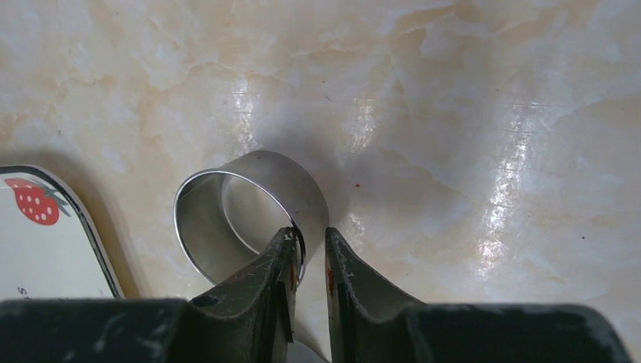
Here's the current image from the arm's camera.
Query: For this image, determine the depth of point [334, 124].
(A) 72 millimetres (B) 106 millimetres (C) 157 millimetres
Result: (C) 157 millimetres
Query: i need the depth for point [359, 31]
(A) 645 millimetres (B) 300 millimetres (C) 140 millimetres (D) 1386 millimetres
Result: (C) 140 millimetres
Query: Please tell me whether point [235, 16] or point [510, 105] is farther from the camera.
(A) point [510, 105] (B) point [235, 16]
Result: (B) point [235, 16]
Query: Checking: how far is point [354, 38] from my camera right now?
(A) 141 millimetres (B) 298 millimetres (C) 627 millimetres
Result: (A) 141 millimetres
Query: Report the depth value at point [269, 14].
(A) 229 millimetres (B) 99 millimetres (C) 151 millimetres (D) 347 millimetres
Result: (C) 151 millimetres
